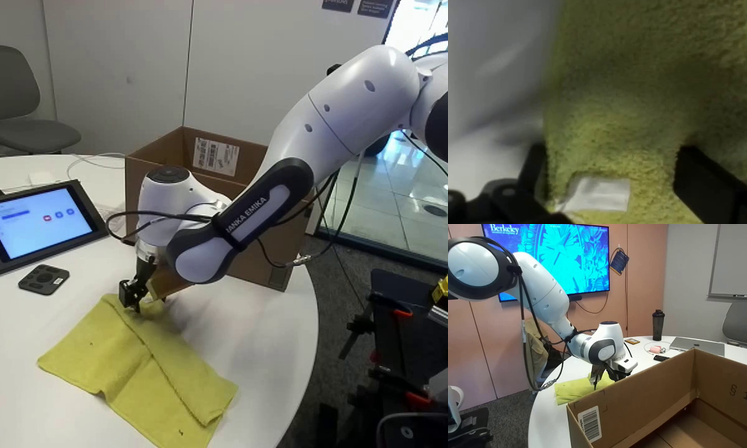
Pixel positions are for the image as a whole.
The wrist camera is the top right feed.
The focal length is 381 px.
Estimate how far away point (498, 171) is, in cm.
16.5
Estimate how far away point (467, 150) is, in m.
0.159
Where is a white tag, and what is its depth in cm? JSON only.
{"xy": [600, 194], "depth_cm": 15.3}
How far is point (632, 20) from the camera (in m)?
0.127
